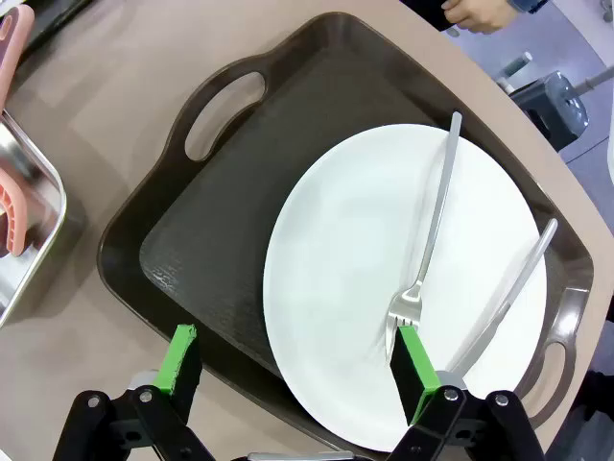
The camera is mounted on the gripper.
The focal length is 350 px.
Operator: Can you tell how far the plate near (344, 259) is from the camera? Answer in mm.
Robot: 240
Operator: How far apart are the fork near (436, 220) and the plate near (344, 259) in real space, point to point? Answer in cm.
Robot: 7.8
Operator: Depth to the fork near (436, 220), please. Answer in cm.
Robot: 25.3
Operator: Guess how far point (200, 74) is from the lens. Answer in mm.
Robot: 249
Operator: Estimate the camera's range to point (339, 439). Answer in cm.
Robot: 22.6
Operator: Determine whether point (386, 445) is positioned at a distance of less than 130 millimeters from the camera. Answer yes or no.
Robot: No.
